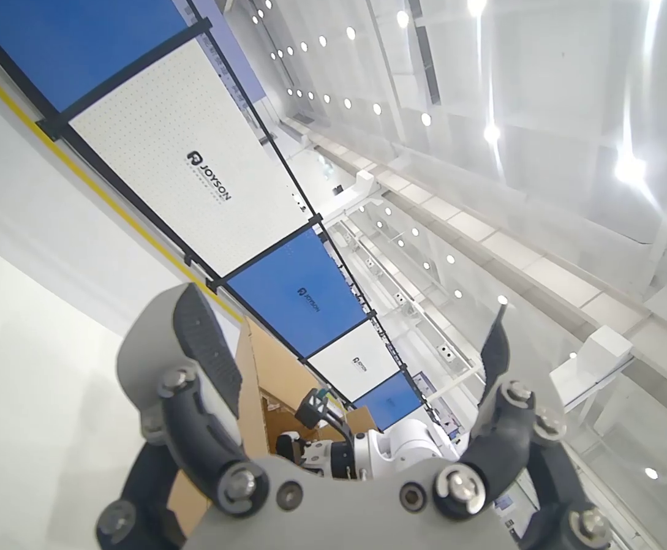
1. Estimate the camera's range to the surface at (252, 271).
Approximately 2.79 metres
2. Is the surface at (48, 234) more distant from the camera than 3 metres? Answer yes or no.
No
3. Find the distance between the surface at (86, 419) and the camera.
Approximately 0.39 metres
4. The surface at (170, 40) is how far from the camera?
Approximately 1.85 metres
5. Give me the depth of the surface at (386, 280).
Approximately 11.61 metres
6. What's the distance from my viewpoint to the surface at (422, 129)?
Approximately 10.06 metres
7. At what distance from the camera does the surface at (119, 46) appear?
Approximately 1.79 metres
